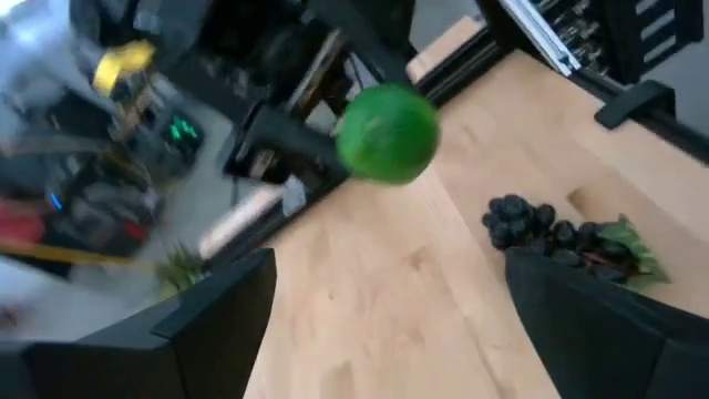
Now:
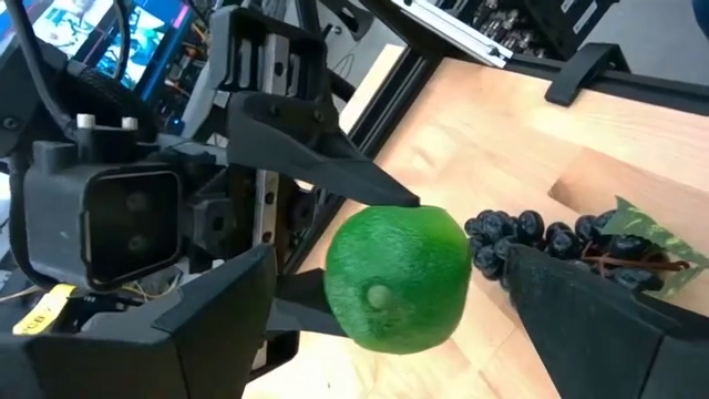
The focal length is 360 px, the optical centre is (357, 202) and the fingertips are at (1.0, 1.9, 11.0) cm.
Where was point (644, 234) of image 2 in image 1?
[628, 244]
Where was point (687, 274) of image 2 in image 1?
[646, 279]
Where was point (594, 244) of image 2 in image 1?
[589, 243]
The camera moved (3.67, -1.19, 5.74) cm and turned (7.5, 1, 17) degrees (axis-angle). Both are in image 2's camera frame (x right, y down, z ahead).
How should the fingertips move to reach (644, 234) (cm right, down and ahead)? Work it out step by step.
In image 1: (628, 244)
Lens distortion: small
Without the rotation = (628, 244) rotated by (-7.5, -1, -17) degrees = (628, 210)
Parallax in y = 210 − 234 = -24 px
Pixels from centre = 210 − 202 = 8 px
Depth = (focal length × move down − pixels from centre × move ahead) / parallax = (360 × (-1.19) − 8 × 5.74) / (-24) = (-428.4 − 45.92) / (-24) = -474.32 / (-24) = 19.8 cm
Right of the camera ≈ 16.0 cm
Down from the camera ≈ 1.8 cm
Offset = (right, down, depth) − fingertips = (16.0, 1.8, 19.8) − (1.0, 1.9, 11.0) = (15.0, -0.1, 8.8) cm
Would closing now pinch that exact spot? no
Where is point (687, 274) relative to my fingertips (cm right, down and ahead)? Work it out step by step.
In image 1: (646, 279)
Lens distortion: small
Without the rotation = (646, 279) rotated by (-7.5, -1, -17) degrees = (659, 239)
Parallax in y = 239 − 274 = -35 px
Pixels from centre = 239 − 202 = 37 px
Depth = (focal length × move down − pixels from centre × move ahead) / parallax = (360 × (-1.19) − 37 × 5.74) / (-35) = (-428.4 − 212.38) / (-35) = -640.78 / (-35) = 18.3 cm
Right of the camera ≈ 17.0 cm
Down from the camera ≈ 3.7 cm
Offset = (right, down, depth) − fingertips = (17.0, 3.7, 18.3) − (1.0, 1.9, 11.0) = (16.0, 1.8, 7.3) cm
Would closing now pinch that exact spot? no
